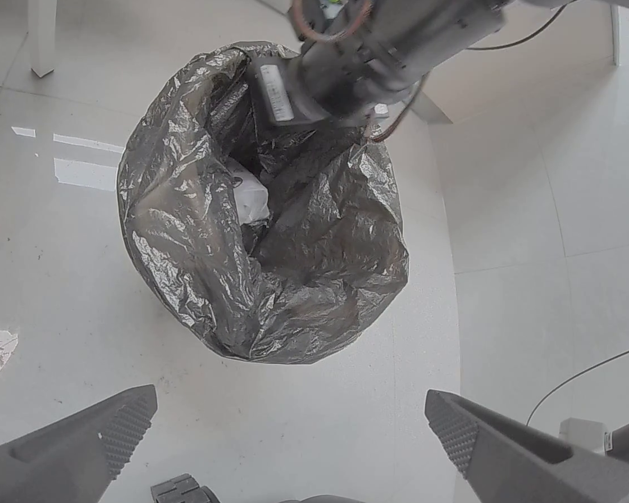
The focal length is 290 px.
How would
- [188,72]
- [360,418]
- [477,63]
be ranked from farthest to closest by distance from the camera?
[477,63] → [360,418] → [188,72]

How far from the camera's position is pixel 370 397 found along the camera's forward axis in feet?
1.960

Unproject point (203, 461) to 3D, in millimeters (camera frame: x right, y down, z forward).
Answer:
(-151, 301, 338)

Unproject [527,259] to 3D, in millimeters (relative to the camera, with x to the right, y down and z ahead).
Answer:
(703, 24, 851)

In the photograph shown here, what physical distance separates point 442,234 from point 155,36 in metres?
1.028

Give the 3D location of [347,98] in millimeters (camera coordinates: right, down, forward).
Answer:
(25, -108, 192)

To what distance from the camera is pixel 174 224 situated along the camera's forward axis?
14.5cm

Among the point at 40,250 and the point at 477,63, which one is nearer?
the point at 40,250

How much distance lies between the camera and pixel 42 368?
23.3cm

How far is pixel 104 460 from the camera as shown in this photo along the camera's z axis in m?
0.056

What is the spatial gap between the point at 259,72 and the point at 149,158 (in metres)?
0.109

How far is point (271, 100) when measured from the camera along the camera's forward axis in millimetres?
202

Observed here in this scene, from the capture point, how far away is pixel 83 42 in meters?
0.305

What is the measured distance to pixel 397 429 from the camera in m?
0.649

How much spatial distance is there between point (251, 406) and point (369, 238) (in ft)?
1.056

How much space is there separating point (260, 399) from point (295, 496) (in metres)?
0.211

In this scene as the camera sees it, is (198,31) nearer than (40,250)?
No

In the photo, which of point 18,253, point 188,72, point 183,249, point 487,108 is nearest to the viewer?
point 183,249

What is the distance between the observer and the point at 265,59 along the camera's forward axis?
20.3 cm

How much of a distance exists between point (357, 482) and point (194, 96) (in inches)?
28.46

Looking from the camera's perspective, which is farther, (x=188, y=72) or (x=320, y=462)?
(x=320, y=462)

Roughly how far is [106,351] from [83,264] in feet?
0.369

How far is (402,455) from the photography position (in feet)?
2.131
